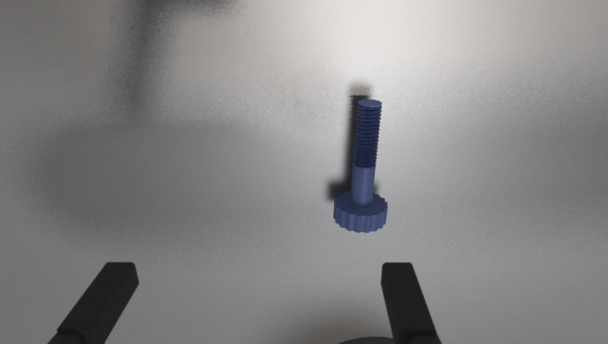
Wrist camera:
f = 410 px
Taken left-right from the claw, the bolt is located 0.036 meters right.
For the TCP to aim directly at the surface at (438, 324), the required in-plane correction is 0.088 meters right and 0.104 meters down.
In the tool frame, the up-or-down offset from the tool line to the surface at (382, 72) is 0.040 meters up.
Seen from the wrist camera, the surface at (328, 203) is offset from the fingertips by 0.023 meters right.
